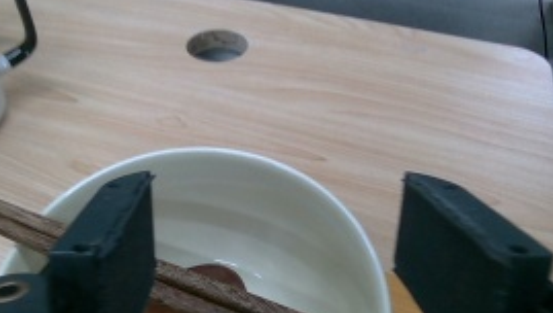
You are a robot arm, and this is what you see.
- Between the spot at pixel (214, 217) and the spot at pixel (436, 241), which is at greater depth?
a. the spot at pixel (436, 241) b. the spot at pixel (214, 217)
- b
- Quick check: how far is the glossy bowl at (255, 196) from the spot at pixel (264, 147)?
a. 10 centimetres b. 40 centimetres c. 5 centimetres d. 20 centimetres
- a
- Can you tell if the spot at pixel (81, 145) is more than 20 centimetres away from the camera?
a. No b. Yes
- b
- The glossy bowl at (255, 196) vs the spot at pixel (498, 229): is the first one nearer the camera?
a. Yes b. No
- b
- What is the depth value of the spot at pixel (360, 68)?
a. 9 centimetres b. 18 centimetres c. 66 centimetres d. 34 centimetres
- d
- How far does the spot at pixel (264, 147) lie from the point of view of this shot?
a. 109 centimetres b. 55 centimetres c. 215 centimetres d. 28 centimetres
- d
